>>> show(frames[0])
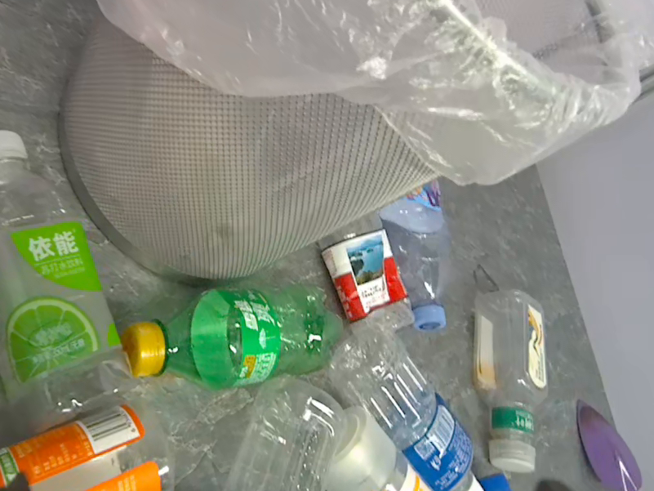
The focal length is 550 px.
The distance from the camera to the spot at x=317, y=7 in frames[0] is 0.185 meters.
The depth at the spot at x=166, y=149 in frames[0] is 0.294 meters.
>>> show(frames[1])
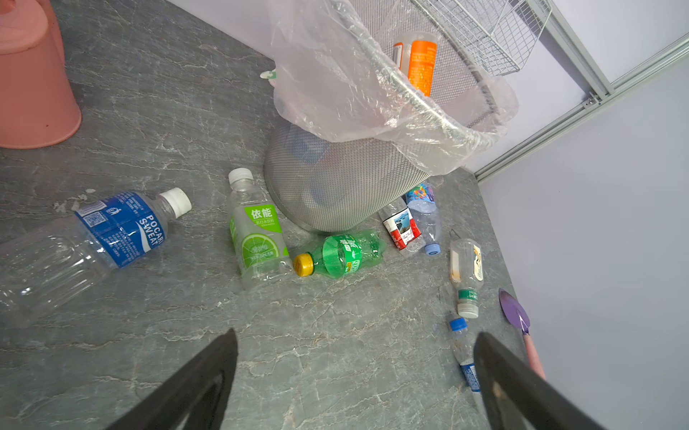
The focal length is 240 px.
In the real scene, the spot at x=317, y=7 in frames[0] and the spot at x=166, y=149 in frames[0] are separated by 0.141 meters, point to point.
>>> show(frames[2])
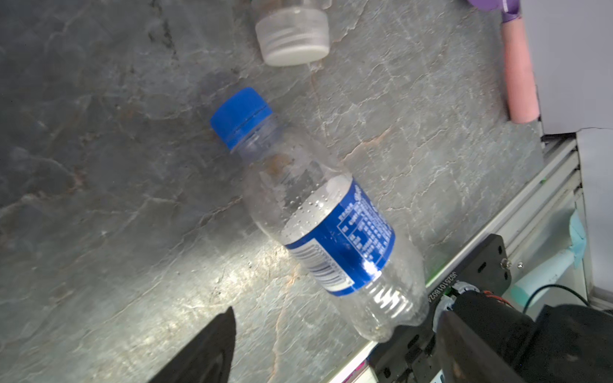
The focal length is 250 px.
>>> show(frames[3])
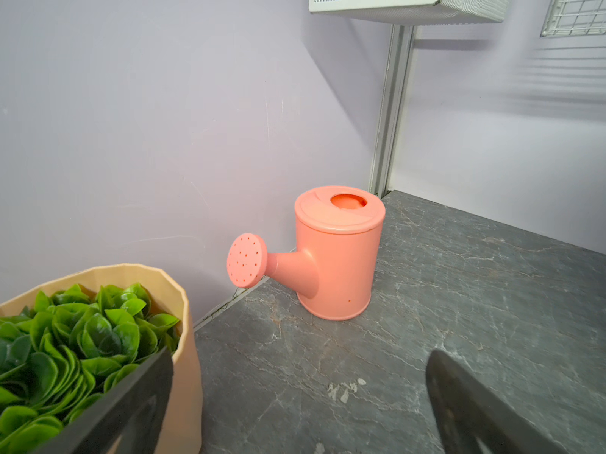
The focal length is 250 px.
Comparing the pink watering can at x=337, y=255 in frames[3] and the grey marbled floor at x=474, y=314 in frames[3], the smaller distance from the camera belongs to the pink watering can.
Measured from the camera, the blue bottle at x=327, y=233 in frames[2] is 0.120 meters away.
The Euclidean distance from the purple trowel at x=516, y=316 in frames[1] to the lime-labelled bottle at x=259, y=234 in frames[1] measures 0.664 meters.
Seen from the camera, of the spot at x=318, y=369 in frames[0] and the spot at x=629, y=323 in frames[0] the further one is the spot at x=629, y=323 in frames[0].
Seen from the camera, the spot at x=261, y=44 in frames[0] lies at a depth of 0.198 meters.
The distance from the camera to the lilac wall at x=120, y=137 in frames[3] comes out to 0.219 meters.
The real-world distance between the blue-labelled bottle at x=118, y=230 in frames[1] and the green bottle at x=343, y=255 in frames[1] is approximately 0.252 meters.
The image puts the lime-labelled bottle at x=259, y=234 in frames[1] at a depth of 0.307 meters.
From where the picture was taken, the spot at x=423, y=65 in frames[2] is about 0.205 meters away.
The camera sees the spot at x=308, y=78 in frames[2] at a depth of 0.169 meters.
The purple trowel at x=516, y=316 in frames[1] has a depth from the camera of 0.617 meters.
